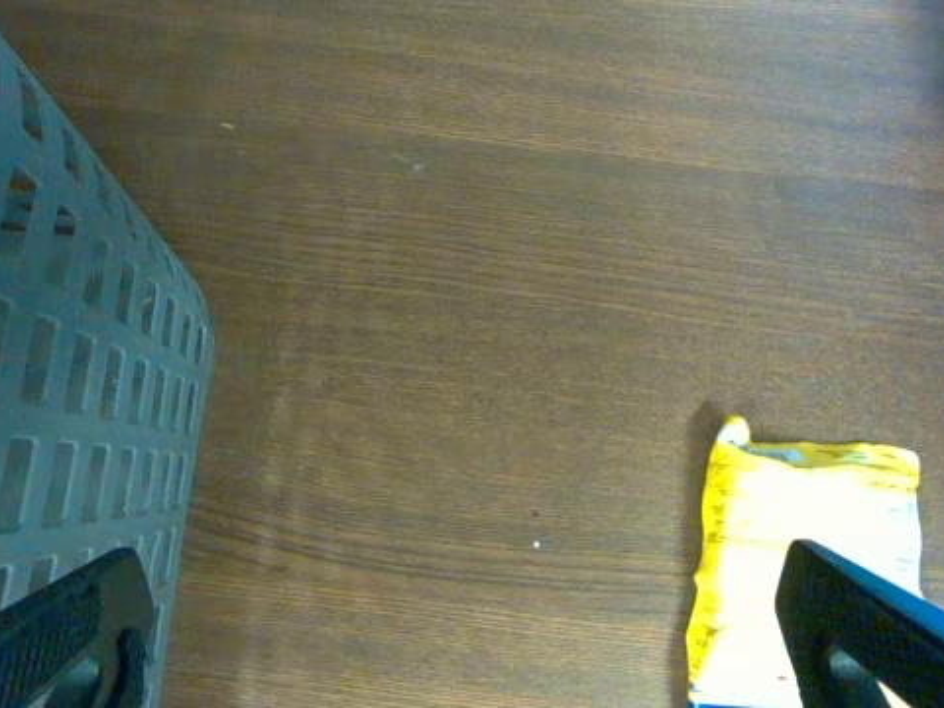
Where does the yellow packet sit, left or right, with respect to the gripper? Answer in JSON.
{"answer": "right"}
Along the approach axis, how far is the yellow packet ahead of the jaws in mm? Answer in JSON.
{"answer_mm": 206}
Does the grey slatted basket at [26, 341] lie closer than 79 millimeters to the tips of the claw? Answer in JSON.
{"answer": false}
